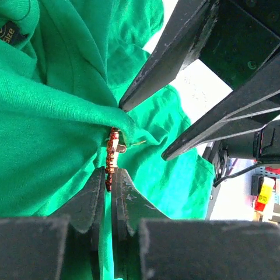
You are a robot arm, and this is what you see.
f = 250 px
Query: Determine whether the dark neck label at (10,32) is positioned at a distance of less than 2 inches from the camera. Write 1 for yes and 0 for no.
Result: 0
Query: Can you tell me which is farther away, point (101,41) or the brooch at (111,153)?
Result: point (101,41)
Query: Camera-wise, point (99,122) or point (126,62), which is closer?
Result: point (99,122)
